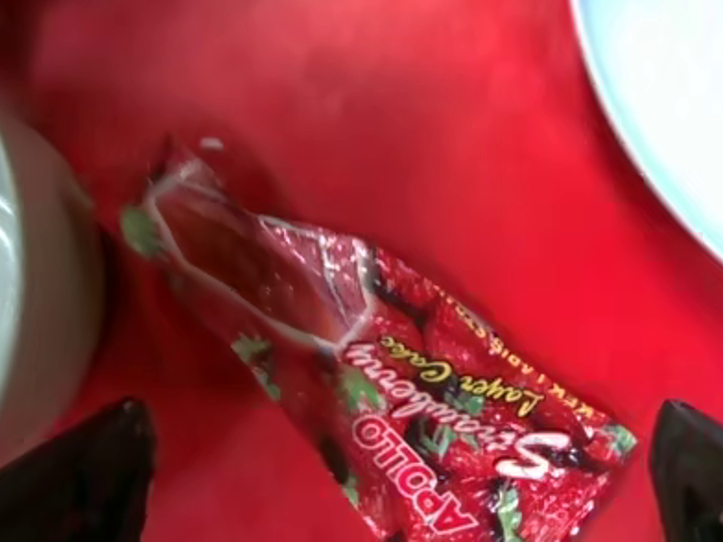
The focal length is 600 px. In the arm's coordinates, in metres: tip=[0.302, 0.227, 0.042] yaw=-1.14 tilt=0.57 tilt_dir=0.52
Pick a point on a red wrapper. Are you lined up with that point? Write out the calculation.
Red wrapper: at (471, 456)
Going straight down, the gripper lands at: (414, 383)
Gap right in the image ≈ 0.013 m
Gap up in the image ≈ -0.017 m
Image right, in the arm's axes = (cos(yaw), sin(yaw)) = (cos(-1.14), sin(-1.14)) = (0.418, -0.909)
Image up, in the arm's axes = (-sin(yaw), cos(yaw)) = (0.909, 0.418)
Move = gap right × image right + gap up × image up = 0.013 × (0.418, -0.909) + (-0.017) × (0.909, 0.418) = (-0.010, -0.019) m
New position = tip + move = (0.302, 0.227) + (-0.010, -0.019) = (0.292, 0.208) m
Length of the move = √((-0.010)² + (-0.019)²) = 0.021 m
Lined up (within 0.02 m)? 0.021 ≥ 0.02, so no
